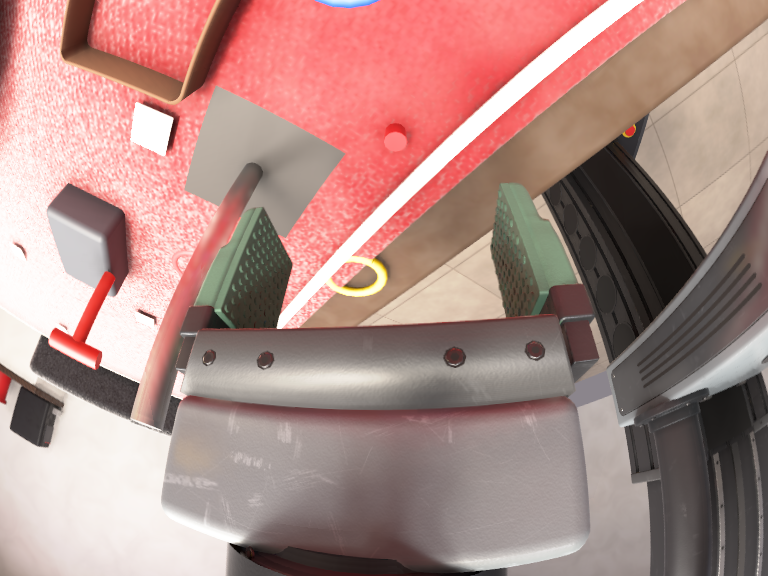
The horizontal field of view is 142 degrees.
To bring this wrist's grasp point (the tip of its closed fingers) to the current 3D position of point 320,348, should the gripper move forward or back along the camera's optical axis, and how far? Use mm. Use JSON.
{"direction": "back", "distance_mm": 60}

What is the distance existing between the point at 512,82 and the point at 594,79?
0.068m

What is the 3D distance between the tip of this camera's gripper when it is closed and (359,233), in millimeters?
120

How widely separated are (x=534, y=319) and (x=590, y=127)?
19.7 cm

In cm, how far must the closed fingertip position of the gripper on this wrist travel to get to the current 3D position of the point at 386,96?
9.5

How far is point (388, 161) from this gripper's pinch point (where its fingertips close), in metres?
0.094

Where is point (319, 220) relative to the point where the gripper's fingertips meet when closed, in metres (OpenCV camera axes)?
(-0.052, -0.029, 0.117)

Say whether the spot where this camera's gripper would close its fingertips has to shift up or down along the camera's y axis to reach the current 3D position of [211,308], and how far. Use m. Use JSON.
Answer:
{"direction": "down", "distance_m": 0.033}

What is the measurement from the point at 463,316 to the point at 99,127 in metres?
1.790

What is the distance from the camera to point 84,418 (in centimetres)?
166.6

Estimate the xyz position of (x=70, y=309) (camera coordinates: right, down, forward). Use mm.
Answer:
(-659, 45, 413)

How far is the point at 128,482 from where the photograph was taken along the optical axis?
5.504 feet

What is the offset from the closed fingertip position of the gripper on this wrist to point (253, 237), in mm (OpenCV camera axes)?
(-50, 7, -17)

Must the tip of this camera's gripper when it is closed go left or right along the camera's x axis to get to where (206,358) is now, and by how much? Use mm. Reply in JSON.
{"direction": "left", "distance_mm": 46}

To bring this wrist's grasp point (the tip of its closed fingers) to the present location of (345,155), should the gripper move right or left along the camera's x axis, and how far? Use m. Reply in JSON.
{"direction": "left", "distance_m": 0.026}

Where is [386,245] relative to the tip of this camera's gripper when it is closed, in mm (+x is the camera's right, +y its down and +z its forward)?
(3, -11, 140)

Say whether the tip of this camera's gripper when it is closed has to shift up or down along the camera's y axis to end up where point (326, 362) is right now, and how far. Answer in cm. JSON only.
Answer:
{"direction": "down", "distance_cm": 4.3}

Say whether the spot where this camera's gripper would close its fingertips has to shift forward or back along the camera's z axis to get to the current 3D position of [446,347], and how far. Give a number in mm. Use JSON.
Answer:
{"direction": "back", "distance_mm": 65}

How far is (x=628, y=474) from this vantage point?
8.992 feet

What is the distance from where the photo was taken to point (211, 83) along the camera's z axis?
147mm
